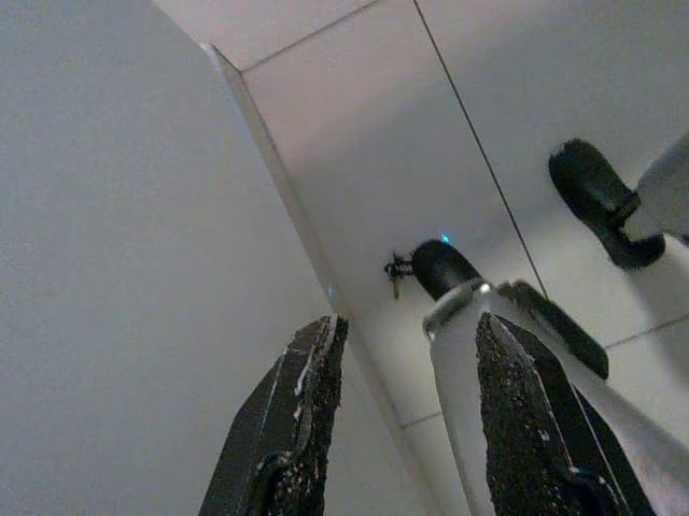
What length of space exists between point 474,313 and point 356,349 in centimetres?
40.6

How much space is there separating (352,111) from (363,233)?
7.46 inches

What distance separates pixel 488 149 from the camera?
64.9 cm

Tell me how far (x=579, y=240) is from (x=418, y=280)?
9.49 inches

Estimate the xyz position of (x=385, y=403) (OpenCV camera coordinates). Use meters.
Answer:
(0.055, 0.231, 0.677)

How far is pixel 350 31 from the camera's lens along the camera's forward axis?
66.2cm

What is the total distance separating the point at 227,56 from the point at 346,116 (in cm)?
20.0

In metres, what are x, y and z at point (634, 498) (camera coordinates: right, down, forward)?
(0.042, 0.037, 0.065)

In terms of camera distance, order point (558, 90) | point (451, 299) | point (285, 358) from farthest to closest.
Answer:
point (558, 90), point (451, 299), point (285, 358)

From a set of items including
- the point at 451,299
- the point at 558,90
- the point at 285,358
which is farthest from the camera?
the point at 558,90

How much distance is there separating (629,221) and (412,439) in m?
0.441

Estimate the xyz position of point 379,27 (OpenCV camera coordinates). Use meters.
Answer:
(0.044, -0.342, 0.655)

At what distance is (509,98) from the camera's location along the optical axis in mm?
636

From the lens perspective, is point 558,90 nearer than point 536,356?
No

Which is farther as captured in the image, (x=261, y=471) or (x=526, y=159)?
(x=526, y=159)

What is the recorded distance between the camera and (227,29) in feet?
2.004

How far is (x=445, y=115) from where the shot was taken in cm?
65.6

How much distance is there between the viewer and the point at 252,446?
72 millimetres

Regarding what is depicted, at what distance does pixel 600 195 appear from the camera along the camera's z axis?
59.8 cm

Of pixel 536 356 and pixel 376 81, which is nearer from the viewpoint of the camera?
pixel 536 356

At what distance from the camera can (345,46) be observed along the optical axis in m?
0.666

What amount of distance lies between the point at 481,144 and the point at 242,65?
0.392m

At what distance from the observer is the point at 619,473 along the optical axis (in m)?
0.068
